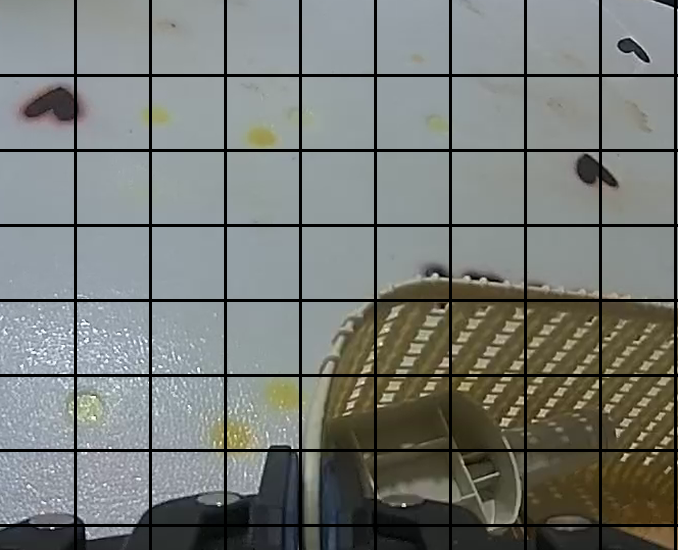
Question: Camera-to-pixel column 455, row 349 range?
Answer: 0.210 m.

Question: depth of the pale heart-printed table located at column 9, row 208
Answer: 0.297 m.

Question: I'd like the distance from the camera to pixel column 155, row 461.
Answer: 0.249 m.

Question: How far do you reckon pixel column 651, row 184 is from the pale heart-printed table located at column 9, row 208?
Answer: 0.349 m.

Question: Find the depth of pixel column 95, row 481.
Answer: 0.239 m.

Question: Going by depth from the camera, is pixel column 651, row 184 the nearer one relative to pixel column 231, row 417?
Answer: Nope.

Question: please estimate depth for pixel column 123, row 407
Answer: 0.258 m.

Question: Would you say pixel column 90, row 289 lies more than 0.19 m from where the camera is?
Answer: Yep.

